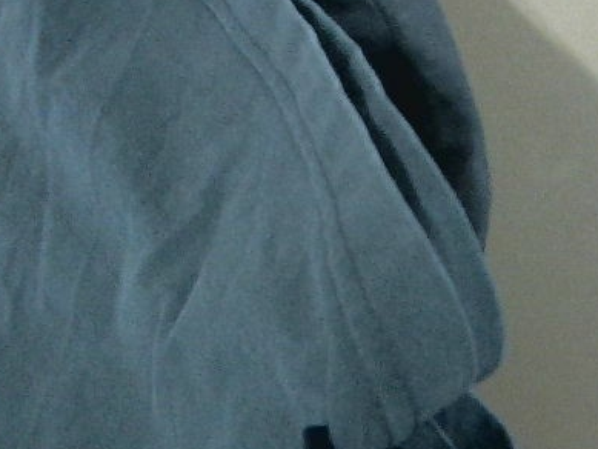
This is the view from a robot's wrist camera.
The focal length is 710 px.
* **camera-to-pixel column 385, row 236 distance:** 151 mm.
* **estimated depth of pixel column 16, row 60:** 253 mm.
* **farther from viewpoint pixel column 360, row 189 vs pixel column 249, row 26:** Pixel column 249, row 26.
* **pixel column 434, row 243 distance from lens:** 156 mm.
